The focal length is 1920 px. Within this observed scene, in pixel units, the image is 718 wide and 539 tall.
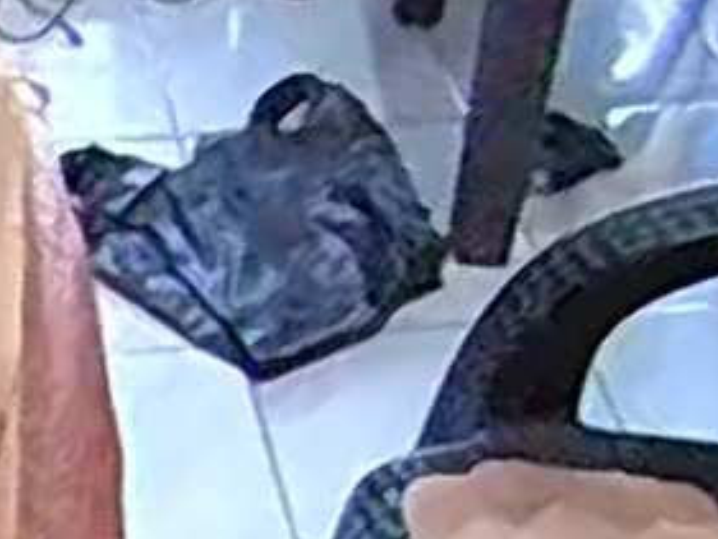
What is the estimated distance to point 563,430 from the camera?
1177 millimetres

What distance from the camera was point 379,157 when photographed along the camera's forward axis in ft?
6.22

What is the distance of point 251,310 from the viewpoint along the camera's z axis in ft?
5.64

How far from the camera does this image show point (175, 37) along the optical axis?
2.11 metres

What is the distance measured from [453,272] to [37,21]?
65.6 cm

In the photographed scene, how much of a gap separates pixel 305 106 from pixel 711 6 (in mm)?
528

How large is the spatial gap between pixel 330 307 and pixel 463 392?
555 mm

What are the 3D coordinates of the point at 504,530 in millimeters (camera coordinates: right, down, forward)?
(78, 141, 1045)

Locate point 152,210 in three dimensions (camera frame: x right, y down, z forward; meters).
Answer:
(-0.194, -0.055, 1.792)

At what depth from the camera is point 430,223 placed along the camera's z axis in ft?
6.00

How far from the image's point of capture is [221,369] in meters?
1.67

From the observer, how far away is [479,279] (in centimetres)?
175.2

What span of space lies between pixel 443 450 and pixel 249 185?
71.5cm

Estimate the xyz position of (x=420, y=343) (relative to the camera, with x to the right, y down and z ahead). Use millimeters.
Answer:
(55, 67, 1735)

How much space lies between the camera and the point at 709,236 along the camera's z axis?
1.13m

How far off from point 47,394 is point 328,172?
4.384ft

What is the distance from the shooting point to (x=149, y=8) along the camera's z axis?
213.8 centimetres
